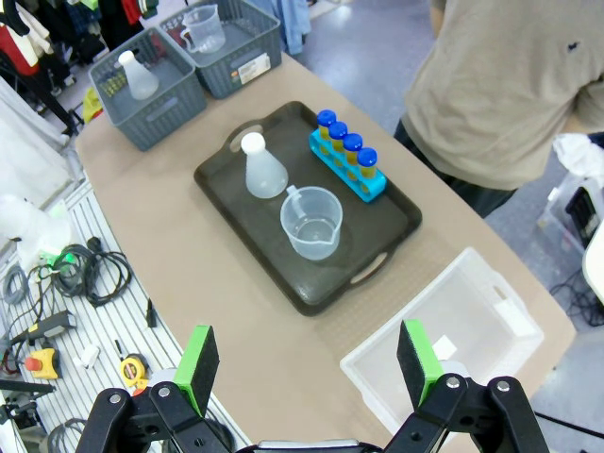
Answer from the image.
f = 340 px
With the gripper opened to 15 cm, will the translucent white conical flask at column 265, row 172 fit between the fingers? yes
